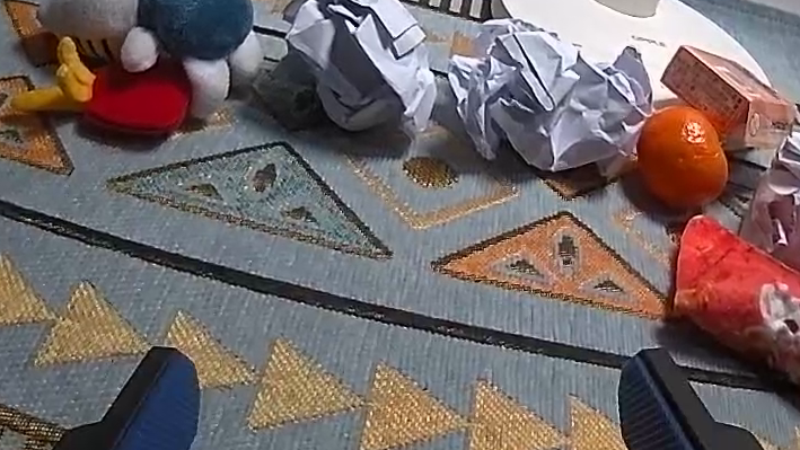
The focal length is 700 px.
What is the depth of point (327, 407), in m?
0.159
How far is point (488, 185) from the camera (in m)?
0.239
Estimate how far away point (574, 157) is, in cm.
24.4
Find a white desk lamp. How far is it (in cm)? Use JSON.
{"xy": [603, 3], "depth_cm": 35.0}
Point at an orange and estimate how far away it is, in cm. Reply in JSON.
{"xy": [684, 171], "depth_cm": 23.7}
